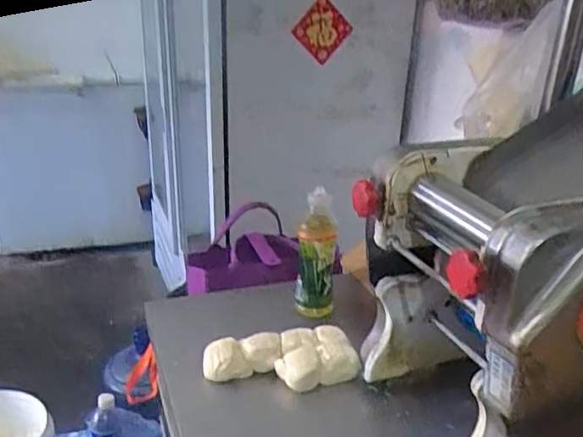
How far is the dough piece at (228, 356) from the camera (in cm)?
88.5
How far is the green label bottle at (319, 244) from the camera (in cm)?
104.2
